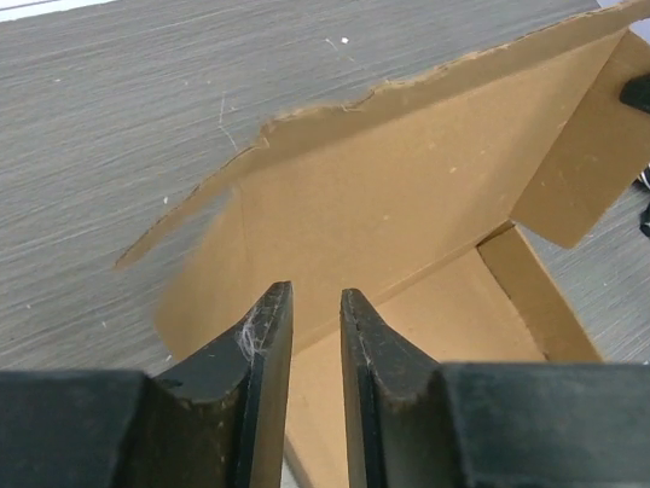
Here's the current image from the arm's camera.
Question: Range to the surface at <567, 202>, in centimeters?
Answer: 34.4 centimeters

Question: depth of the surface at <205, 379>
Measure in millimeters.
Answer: 75 millimeters

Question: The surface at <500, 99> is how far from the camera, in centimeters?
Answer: 25.2 centimeters

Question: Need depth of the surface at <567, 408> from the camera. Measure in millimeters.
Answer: 33 millimeters

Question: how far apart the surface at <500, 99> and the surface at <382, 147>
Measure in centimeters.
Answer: 7.7 centimeters

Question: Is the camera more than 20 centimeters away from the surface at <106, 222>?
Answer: Yep

